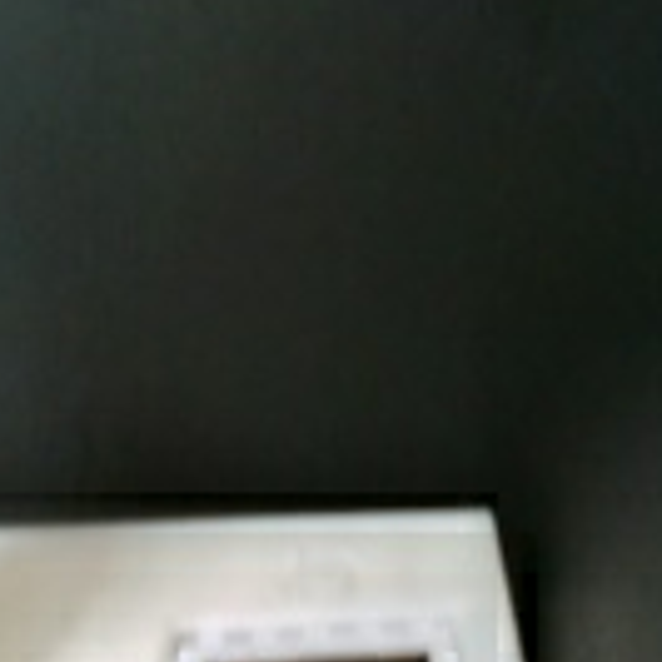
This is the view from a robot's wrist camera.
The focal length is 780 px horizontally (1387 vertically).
Question: distance camera point (490, 614)
[mm]
Answer: The camera is 80 mm from point (490, 614).

Question: What's the distance from my viewpoint to point (450, 311) (mm)?
Answer: I'd say 85 mm.

Question: Could you work out the distance between point (345, 355) and point (490, 614) (mm)?
Answer: I'd say 22 mm.

Question: Depth to point (281, 37), please. [mm]
Answer: Somewhere near 82 mm.

Question: How far is point (191, 2) from me, looking through this camera (mm)?
Answer: 83 mm or so.

Question: What's the camera depth reading for point (345, 355) (mm)?
Answer: About 87 mm.

Question: Tell me the distance from the camera to point (594, 425). [mm]
Answer: 86 mm from the camera.

Question: distance camera point (216, 594)
[mm]
Answer: 84 mm, roughly.

